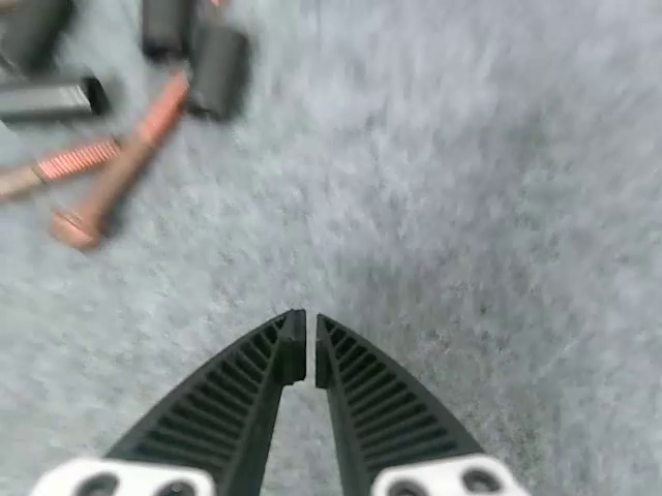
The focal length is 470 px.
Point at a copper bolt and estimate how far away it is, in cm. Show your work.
Pixel: (77, 227)
Edges: (64, 242), (181, 108)
Apparent size = √((181 − 64)² + (242 − 108)²) = 178 px
Real size ≈ 6.6 cm
Distance from the camera = focal length × real size / apparent size = 470 × 6.6 / 178 = 17.4 cm
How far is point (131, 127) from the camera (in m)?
0.184
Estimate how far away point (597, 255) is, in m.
0.174
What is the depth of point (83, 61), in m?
0.189
